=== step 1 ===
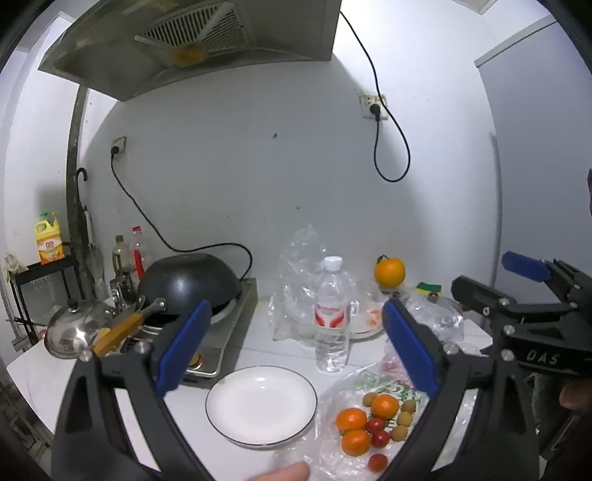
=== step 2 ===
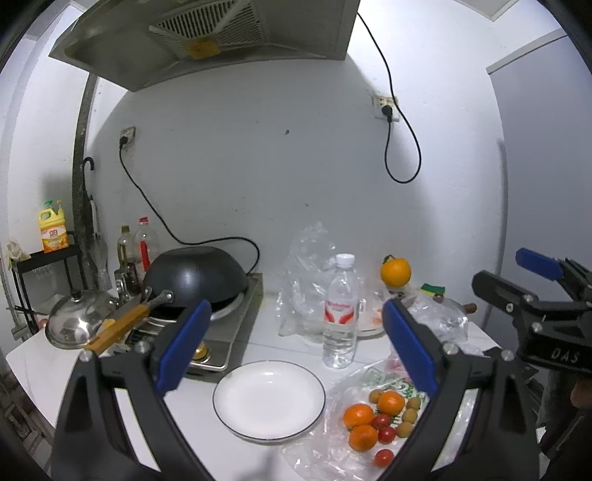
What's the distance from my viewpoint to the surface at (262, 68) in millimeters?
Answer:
625 mm
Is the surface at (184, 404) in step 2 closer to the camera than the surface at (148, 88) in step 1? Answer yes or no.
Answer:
Yes
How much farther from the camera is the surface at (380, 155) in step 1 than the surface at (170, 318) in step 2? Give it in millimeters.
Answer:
261 mm
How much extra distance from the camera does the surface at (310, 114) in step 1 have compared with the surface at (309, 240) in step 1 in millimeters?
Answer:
101 mm
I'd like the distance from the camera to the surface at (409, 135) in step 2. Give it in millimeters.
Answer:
639 mm
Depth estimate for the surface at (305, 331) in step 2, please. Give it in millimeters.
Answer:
519 mm
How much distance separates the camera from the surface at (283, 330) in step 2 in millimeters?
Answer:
520 mm
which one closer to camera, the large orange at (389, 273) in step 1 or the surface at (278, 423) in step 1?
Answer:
The surface at (278, 423) in step 1
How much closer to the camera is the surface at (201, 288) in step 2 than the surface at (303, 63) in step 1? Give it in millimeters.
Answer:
140 mm
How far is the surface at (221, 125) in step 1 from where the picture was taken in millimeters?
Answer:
665 mm
